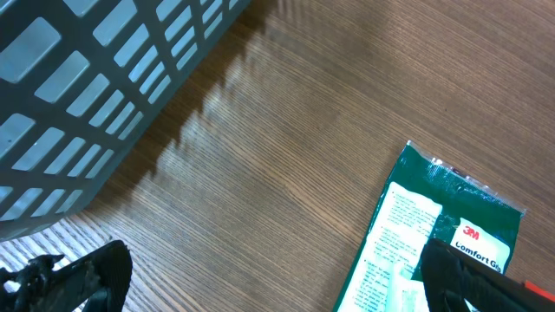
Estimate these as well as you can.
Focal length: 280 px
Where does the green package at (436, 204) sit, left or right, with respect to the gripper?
right
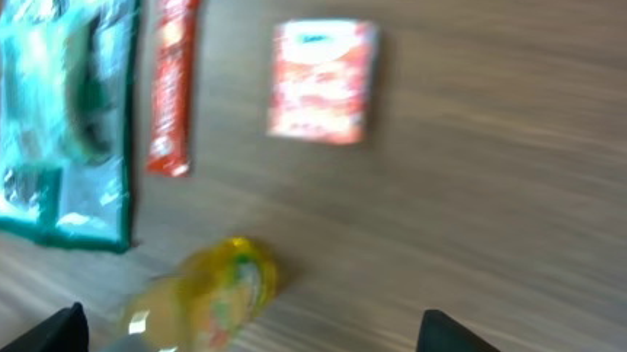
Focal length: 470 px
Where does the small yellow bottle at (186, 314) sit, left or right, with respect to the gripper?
left
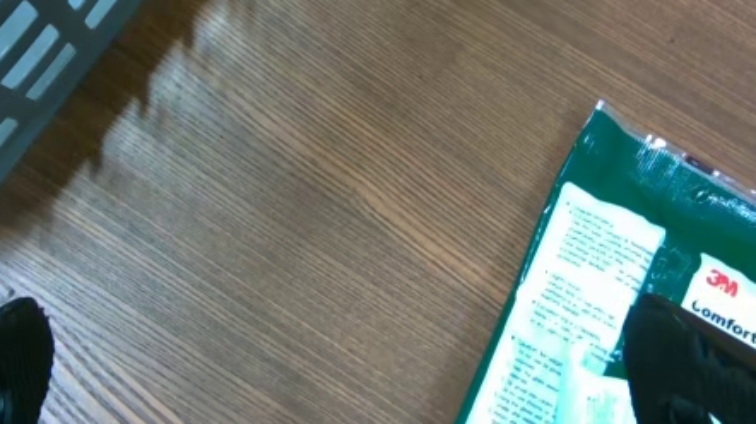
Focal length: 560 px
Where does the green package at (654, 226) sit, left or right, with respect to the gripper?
right
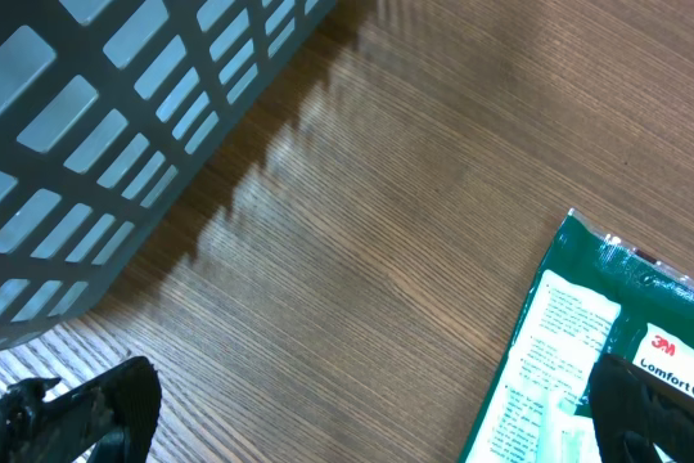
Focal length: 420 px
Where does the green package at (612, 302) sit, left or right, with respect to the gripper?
right
